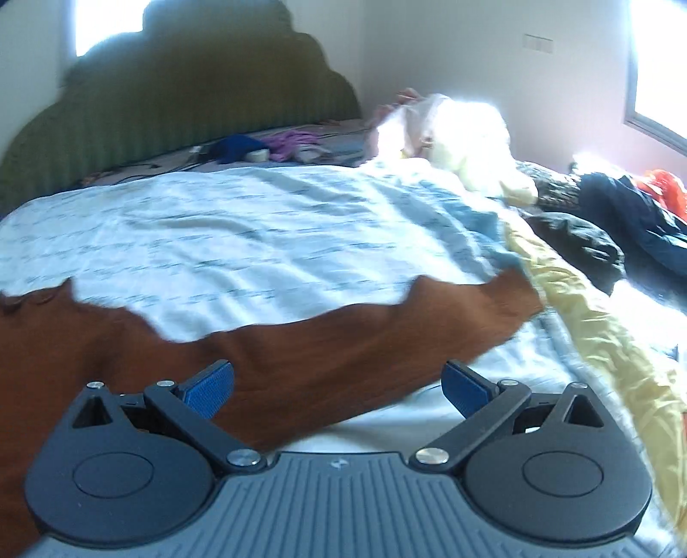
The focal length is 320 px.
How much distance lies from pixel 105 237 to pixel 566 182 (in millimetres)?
997

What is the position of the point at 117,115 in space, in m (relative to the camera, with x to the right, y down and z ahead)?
(-0.822, -0.635, 0.862)

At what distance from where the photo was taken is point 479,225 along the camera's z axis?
41.8 cm

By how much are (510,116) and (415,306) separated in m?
1.82

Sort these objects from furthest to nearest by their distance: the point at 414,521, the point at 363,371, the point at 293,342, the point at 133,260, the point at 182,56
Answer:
the point at 182,56 → the point at 133,260 → the point at 293,342 → the point at 363,371 → the point at 414,521

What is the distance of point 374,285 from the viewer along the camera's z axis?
30.2 centimetres

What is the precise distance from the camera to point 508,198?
1.863 ft

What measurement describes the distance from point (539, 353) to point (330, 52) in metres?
2.08

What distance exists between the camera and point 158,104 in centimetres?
97.9

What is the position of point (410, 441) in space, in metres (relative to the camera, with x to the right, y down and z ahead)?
(0.042, 0.091, 0.170)

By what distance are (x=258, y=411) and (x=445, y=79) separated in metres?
2.07

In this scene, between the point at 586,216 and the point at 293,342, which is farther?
the point at 586,216

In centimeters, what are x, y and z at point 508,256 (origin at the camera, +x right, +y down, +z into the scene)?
(20.2, -3.5, 34.3)

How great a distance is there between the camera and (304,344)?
0.784 feet

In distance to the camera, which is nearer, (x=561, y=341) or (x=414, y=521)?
(x=414, y=521)

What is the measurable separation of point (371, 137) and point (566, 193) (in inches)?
20.43

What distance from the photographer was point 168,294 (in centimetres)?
30.4

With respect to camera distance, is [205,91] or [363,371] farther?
[205,91]

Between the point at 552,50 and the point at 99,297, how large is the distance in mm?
2144

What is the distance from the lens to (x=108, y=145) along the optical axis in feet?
2.92

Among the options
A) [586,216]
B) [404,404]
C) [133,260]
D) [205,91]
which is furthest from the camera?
[205,91]

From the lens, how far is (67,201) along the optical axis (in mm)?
505

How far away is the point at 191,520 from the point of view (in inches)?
1.46
